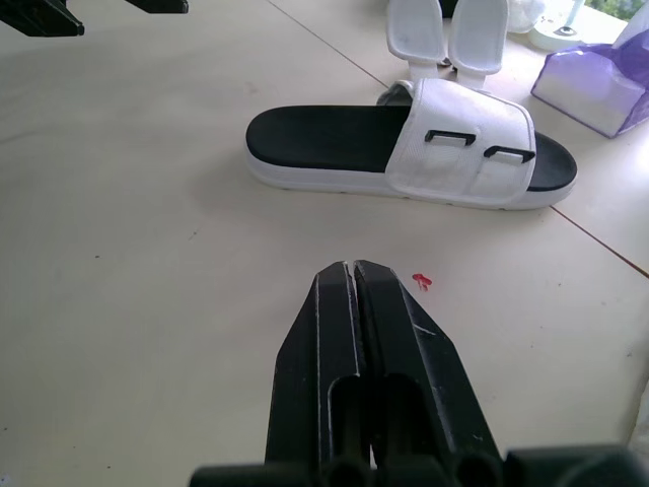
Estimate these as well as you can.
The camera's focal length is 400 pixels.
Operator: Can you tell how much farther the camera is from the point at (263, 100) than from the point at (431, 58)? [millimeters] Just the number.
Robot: 56
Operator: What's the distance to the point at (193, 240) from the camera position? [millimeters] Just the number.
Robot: 254
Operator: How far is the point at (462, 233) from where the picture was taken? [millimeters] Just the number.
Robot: 273
